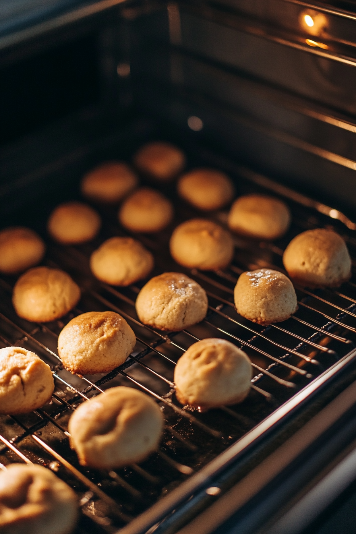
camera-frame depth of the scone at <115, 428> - 49.3 centimeters
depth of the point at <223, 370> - 52.2 centimeters
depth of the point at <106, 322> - 57.6 centimeters
